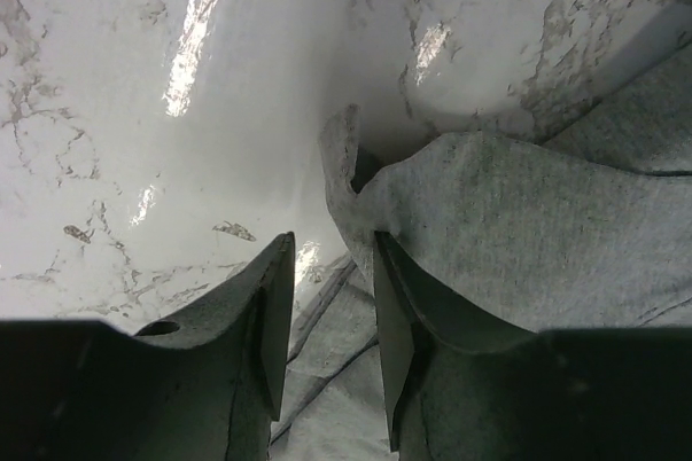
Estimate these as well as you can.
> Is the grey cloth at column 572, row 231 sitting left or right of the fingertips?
right
